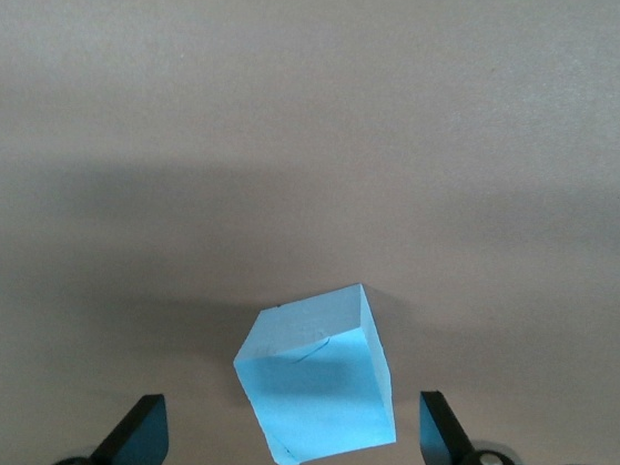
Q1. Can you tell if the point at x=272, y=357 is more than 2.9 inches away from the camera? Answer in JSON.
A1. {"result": true}

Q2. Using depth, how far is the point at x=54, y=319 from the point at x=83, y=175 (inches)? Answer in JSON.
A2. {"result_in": 3.6}

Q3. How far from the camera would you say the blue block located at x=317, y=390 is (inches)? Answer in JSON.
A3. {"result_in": 7.3}

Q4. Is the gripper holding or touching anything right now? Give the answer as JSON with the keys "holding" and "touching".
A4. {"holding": null, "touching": null}

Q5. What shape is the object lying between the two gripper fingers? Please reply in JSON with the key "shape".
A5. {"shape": "box-like block"}

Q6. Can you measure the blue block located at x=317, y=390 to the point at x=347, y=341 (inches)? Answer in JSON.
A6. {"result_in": 1.1}

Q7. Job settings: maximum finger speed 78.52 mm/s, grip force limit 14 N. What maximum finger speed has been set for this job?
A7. 78.52 mm/s

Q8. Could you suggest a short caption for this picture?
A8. Blue block between open gripper fingers

